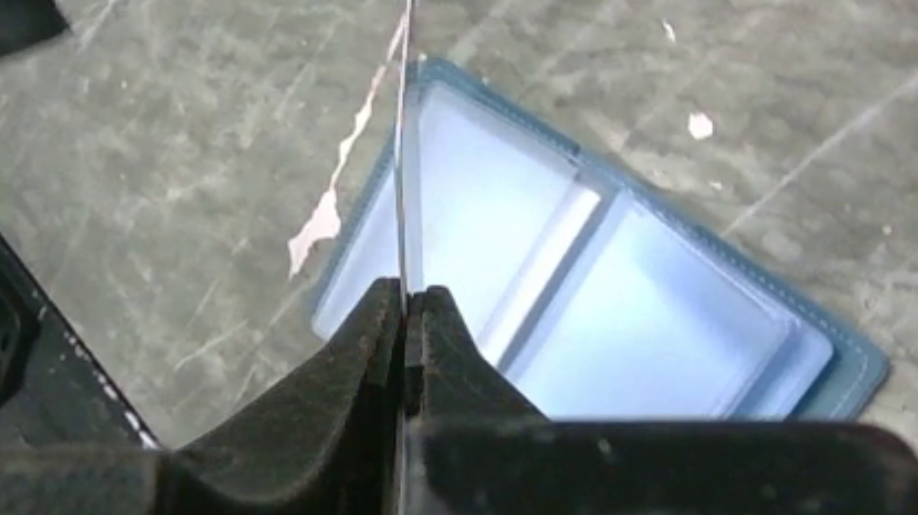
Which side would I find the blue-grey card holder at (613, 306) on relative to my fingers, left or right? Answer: right
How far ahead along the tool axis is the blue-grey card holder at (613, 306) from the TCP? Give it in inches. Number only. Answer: 1.8
